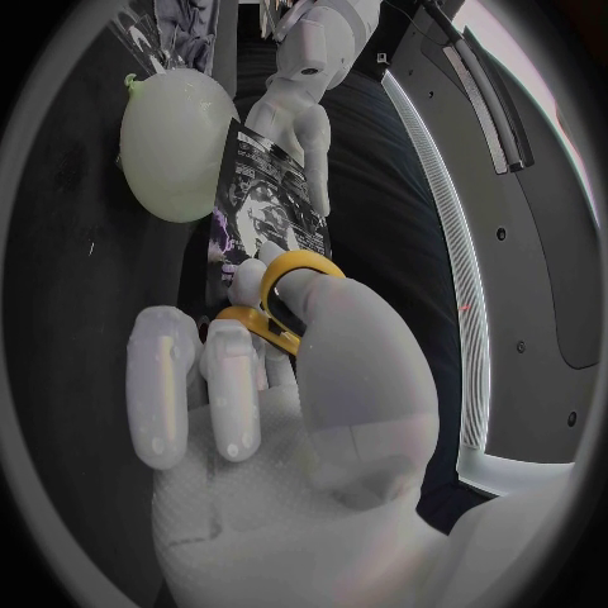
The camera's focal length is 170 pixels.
<question>What is the depth value of the point at [365, 127]?</question>
<answer>1104 mm</answer>
<question>What is the depth value of the point at [403, 132]?</question>
<answer>1305 mm</answer>
<question>What is the depth value of the point at [376, 152]?</question>
<answer>1070 mm</answer>
<question>What is the depth value of the point at [405, 172]?</question>
<answer>1138 mm</answer>
<question>What is the depth value of the point at [422, 317]?</question>
<answer>927 mm</answer>
